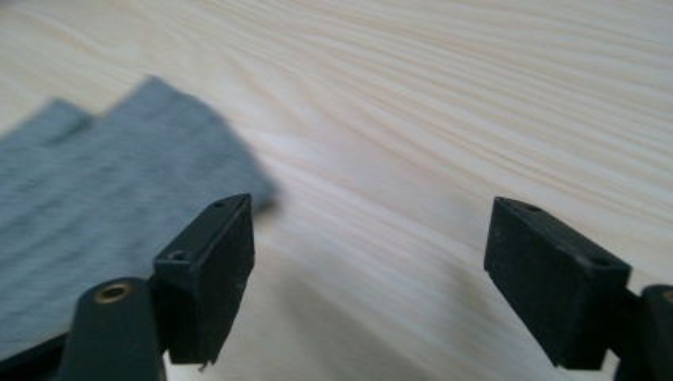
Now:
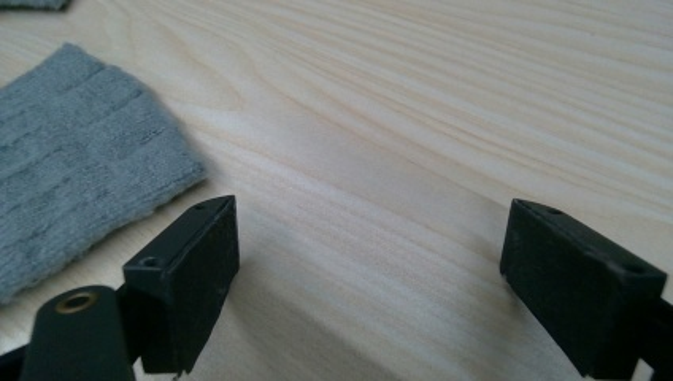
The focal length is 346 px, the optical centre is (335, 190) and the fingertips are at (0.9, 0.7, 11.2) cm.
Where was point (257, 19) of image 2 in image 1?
[312, 50]
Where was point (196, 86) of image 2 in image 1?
[260, 113]
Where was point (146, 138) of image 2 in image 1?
[221, 161]
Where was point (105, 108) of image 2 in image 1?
[185, 134]
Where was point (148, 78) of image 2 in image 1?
[218, 105]
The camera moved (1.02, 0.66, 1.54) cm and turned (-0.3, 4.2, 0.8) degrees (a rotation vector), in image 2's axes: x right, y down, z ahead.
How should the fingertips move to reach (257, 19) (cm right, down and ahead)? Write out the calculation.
Match in image 1: (312, 50)
Lens distortion: small
Corrected for the turn = (312, 50) rotated by (0.3, -4.2, -0.8) degrees = (284, 47)
Shift in y = 47 − 19 = 28 px
Pixels from centre = 47 − 190 = -143 px
Depth = (focal length × move down − pixels from centre × move ahead) ÷ shift = (346 × 0.66 − (-143) × 1.54) ÷ 28 = (228.36 − (-220.22)) ÷ 28 = 448.58 ÷ 28 = 16.0 cm
Right of the camera = (x − centre x) × depth ÷ focal length = (257 − 335) × 16.0 ÷ 346 = -3.6 cm
Down from the camera = (y − centre y) × depth ÷ focal length = (19 − 190) × 16.0 ÷ 346 = -7.9 cm
From the fingertips = (right, down, depth) − fingertips = (-3.6, -7.9, 16.0) − (0.9, 0.7, 11.2) = (-4.5, -8.6, 4.8) cm
Between the fingers? no
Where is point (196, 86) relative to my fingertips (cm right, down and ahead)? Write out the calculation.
Match in image 1: (260, 113)
Lens distortion: small
Corrected for the turn = (260, 113) rotated by (0.3, -4.2, -0.8) degrees = (232, 111)
Shift in x = 232 − 196 = 36 px
Pixels from centre = 232 − 335 = -103 px
Depth = (focal length × move right − pixels from centre × move ahead) ÷ shift = (346 × 1.02 − (-103) × 1.54) ÷ 36 = (352.92 − (-158.62)) ÷ 36 = 511.54 ÷ 36 = 14.2 cm
Right of the camera = (x − centre x) × depth ÷ focal length = (196 − 335) × 14.2 ÷ 346 = -5.7 cm
Down from the camera = (y − centre y) × depth ÷ focal length = (86 − 190) × 14.2 ÷ 346 = -4.3 cm
From the fingertips = (right, down, depth) − fingertips = (-5.7, -4.3, 14.2) − (0.9, 0.7, 11.2) = (-6.6, -5.0, 3.0) cm
Between the fingers? no
